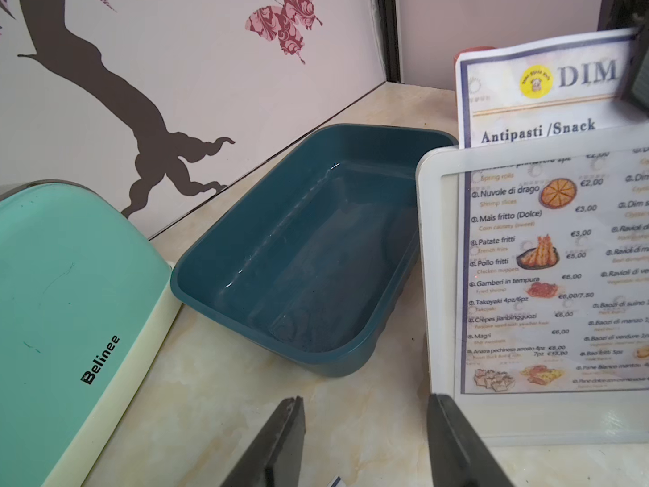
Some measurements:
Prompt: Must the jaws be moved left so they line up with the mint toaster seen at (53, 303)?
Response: yes

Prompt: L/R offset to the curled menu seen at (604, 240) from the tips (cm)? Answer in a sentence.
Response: The arm's lateral step to align the jaws with the curled menu seen at (604, 240) is 11.8 cm to the right.

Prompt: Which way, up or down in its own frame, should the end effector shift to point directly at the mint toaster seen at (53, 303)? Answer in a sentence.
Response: In the tool frame, pointing straight at the mint toaster seen at (53, 303) requires the gripper to move down.

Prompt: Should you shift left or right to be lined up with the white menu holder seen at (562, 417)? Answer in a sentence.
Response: To line up with the white menu holder seen at (562, 417), the gripper must shift right.

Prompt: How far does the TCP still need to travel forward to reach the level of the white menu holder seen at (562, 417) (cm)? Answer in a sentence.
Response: Only counting the approach direction, the white menu holder seen at (562, 417) is forward of the fingertip plane by 7.3 cm.

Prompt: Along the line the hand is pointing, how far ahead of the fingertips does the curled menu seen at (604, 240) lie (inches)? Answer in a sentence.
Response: The along-axis distance from the fingertips to the curled menu seen at (604, 240) works out to 2.7 in.

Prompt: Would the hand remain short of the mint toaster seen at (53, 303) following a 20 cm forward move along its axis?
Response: no

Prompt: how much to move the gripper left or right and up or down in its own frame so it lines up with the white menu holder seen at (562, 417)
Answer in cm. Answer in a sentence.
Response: Aligning the claw with the white menu holder seen at (562, 417) in the gripper's frame takes 14.0 cm to the right and 10.7 cm down.

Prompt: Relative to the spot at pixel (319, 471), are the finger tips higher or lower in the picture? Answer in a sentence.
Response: The finger tips are higher in the picture.

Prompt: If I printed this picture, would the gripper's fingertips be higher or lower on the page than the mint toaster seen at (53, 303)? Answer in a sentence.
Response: The gripper's fingertips are lower in the picture.

